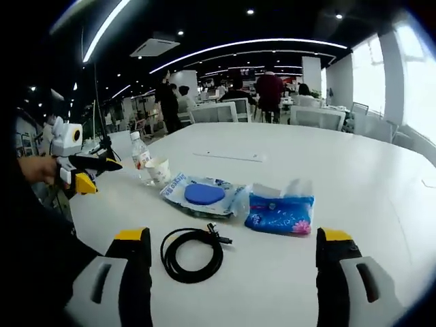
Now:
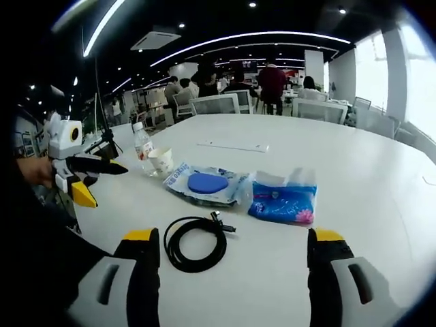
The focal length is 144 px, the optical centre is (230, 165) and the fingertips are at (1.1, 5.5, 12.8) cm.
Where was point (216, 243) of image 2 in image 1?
[213, 255]
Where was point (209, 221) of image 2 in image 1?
[205, 232]
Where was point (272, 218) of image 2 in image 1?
[269, 229]
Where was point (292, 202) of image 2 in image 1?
[289, 213]
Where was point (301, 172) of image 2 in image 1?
[298, 182]
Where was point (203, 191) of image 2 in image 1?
[199, 202]
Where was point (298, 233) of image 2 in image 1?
[294, 243]
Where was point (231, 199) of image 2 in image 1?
[228, 210]
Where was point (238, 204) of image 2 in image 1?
[235, 215]
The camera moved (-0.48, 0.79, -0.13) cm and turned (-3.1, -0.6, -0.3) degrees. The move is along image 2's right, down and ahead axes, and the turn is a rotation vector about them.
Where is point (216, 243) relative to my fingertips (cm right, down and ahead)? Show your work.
Match in image 1: (213, 255)
Lens distortion: too large to triangulate
Estimated depth ≈ 22.4 cm
Right of the camera ≈ -2.4 cm
Down from the camera ≈ 13.7 cm
Offset = (right, down, depth) - fingertips = (-2.4, 13.7, 22.4) - (1.1, 5.5, 12.8) = (-3.5, 8.2, 9.6) cm
If I closed now, would that point be between the fingertips? no
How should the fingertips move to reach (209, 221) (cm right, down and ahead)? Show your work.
Match in image 1: (205, 232)
Lens distortion: small
With the camera's turn undone = (205, 232) rotated by (3.1, 0.6, 0.3) degrees = (207, 223)
Parallax in x = 207 - 209 = -2 px, too small to triangulate
Estimated depth ≈ 25.8 cm
Right of the camera ≈ -4.0 cm
Down from the camera ≈ 10.6 cm
Offset = (right, down, depth) - fingertips = (-4.0, 10.6, 25.8) - (1.1, 5.5, 12.8) = (-5.1, 5.1, 13.0) cm
If I closed now, would that point be between the fingertips? no
